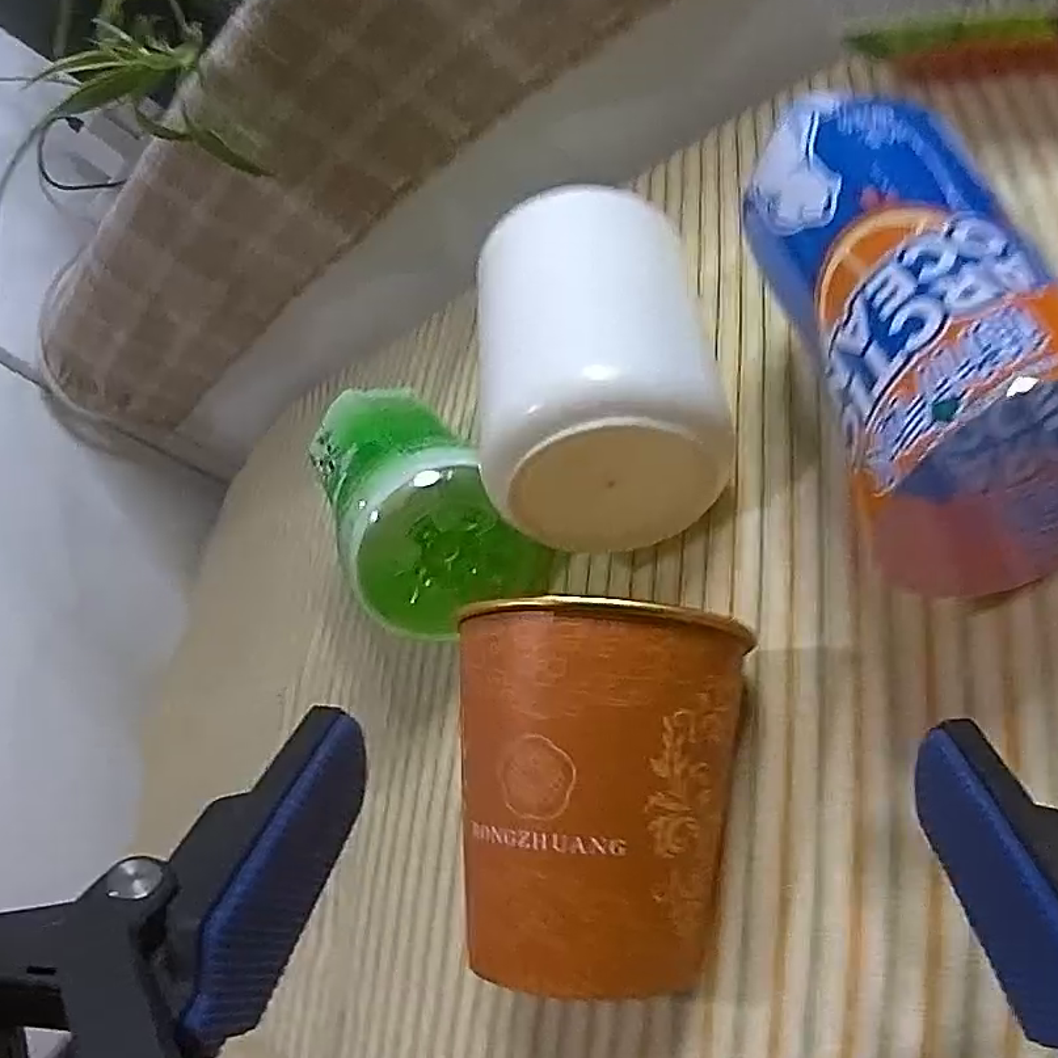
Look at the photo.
### Suppose the camera faces due south. Is the white cup at pixel (606, 421) on the west or east side of the green bottle at pixel (424, 534)?
West.

### If the image were rotated 180 degrees, which side of the orange paper cup at pixel (598, 711) would the green bottle at pixel (424, 534) be on, right or left?
Right.

